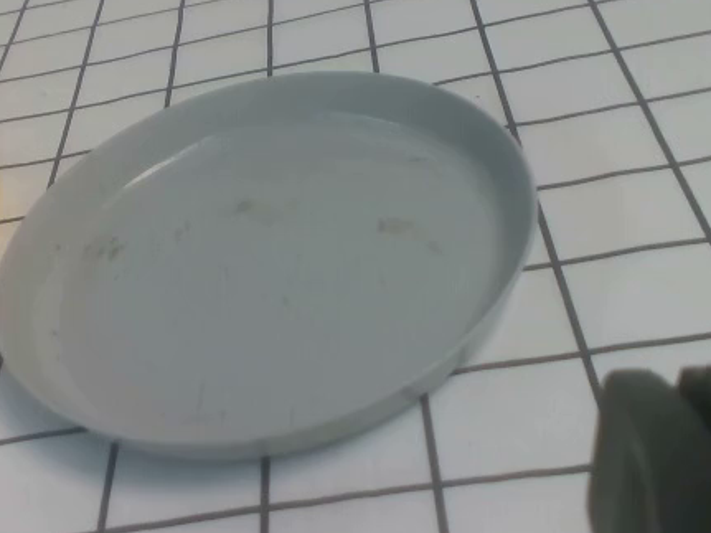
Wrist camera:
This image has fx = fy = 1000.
Query: From this vantage point, how far off is pixel [299, 220]?
Result: 37.2 centimeters
Query: For this image, determine the depth of pixel [447, 177].
Result: 37.4 centimeters
Query: Does pixel [687, 103] or pixel [436, 296] sit farther from the camera?
Result: Pixel [687, 103]
Query: Estimate the true distance between pixel [447, 177] and pixel [436, 296].
Result: 6.2 centimeters
Query: what is distance of pixel [414, 160] to the camera
Result: 38.5 centimeters
Query: how far away is pixel [197, 220] from the camera in this shot
Result: 38.4 centimeters
Query: Give an estimate of the distance between pixel [414, 160] and pixel [299, 220].
Result: 5.1 centimeters
